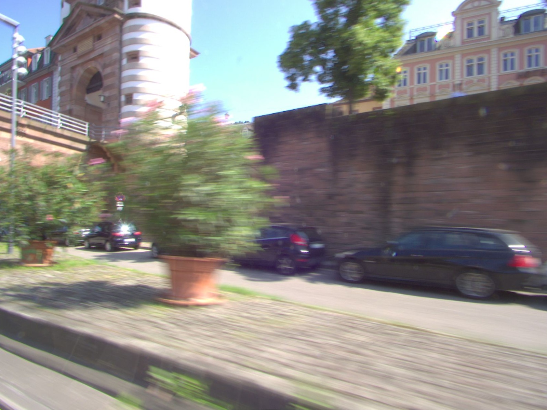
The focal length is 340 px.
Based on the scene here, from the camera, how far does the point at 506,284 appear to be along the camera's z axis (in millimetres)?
6454

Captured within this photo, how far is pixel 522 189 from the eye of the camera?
29.9 feet

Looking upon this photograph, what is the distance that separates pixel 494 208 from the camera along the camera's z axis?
9420mm

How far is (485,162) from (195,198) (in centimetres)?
894

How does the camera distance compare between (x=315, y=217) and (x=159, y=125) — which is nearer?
(x=159, y=125)

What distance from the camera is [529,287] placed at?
642 cm

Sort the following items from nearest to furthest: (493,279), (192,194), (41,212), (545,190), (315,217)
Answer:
(192,194) → (493,279) → (41,212) → (545,190) → (315,217)

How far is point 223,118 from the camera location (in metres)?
3.80

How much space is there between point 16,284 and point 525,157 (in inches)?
463

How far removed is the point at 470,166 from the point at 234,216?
8357 millimetres

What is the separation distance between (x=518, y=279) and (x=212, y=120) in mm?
6384

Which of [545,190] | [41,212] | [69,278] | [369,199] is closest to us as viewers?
[69,278]

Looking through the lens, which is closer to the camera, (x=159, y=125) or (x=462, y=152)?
(x=159, y=125)

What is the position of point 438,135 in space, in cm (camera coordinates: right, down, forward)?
(502, -203, 1030)

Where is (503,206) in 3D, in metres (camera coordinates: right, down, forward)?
(6.32, 0.04, 9.33)

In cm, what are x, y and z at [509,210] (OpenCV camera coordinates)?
(643, 14, 924)

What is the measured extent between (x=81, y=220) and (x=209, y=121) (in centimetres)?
596

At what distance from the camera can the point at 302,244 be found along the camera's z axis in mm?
9819

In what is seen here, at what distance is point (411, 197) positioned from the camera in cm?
1068

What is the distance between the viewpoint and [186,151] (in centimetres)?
395

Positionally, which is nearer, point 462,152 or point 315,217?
point 462,152

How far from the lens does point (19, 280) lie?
221 inches

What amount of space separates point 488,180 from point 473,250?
3640 mm
